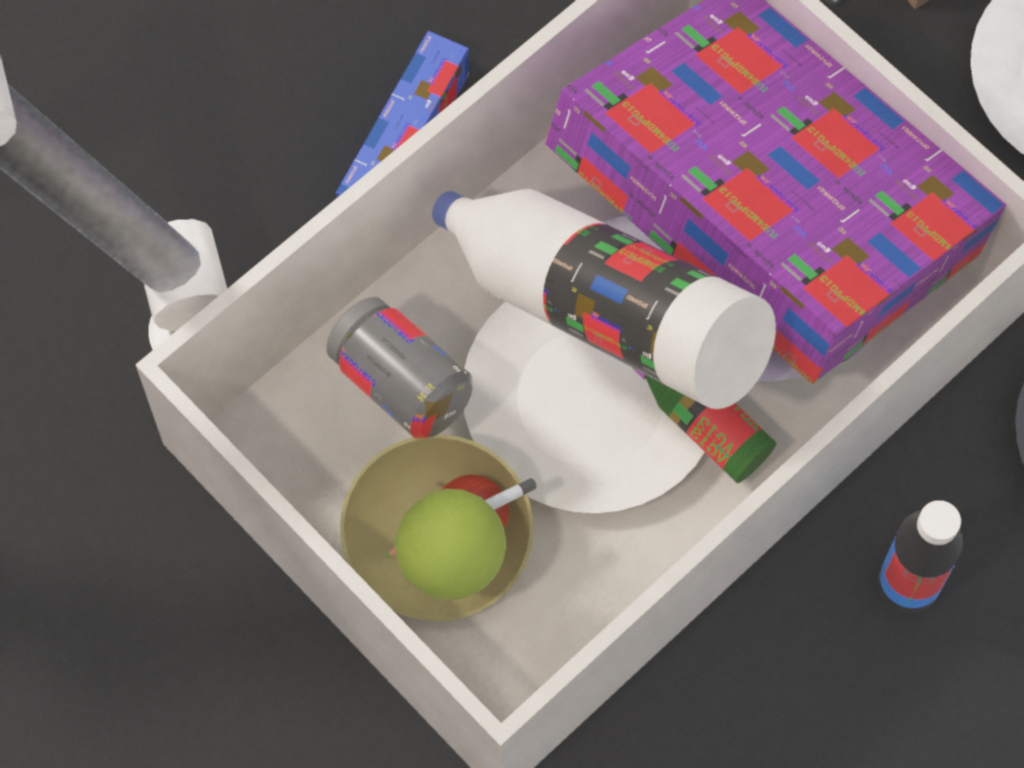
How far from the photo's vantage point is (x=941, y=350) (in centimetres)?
195.4

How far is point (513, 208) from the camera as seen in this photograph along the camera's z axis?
1945 millimetres

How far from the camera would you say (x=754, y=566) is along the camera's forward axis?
2.03m

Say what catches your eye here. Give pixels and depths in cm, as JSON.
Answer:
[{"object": "bottle", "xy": [716, 430], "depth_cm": 200.0}]

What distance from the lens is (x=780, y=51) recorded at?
203.7cm

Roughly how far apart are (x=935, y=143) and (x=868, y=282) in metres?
0.17

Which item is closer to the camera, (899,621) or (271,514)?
(271,514)

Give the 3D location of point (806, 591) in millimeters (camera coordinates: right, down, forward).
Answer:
(234, 165, 2020)

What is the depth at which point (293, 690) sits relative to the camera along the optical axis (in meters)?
1.99

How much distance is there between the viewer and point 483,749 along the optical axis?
186.5 cm

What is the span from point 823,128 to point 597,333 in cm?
27.1

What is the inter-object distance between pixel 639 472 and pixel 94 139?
552 mm

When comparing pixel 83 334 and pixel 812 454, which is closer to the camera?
pixel 812 454

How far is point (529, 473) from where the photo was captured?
2038 mm

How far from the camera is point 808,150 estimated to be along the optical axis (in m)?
1.98

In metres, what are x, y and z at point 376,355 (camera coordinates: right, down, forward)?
(-0.103, -0.022, 1.934)

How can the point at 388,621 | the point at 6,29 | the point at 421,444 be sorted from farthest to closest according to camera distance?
the point at 6,29 > the point at 421,444 > the point at 388,621

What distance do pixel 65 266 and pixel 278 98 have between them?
0.770 feet
